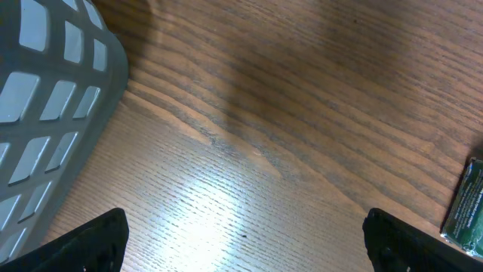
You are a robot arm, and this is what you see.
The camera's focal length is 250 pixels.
the grey basket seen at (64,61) left or right of hand: left
the grey basket depth along approach from fingertips: 5.2 centimetres
